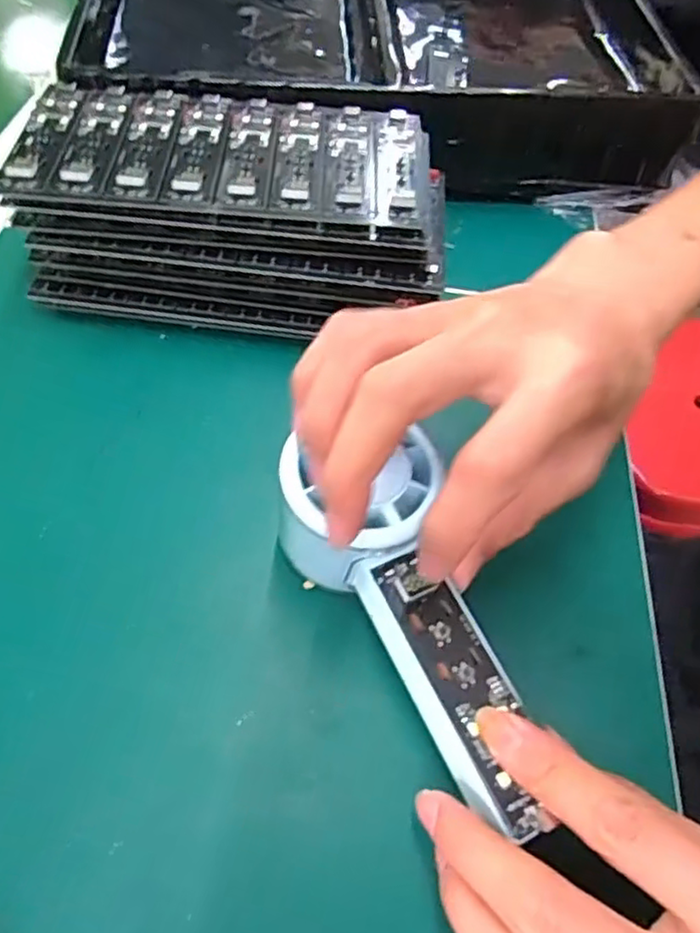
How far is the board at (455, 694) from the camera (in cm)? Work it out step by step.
Opposite edges: (389, 559), (535, 838)
Physical size ≈ 10.1 cm
Apparent size = √((535 − 389)² + (838 − 559)²) = 315 px
Focal length ≈ 670 px
Depth = focal length × physical size / apparent size = 670 × 10.1 / 315 = 21.5 cm
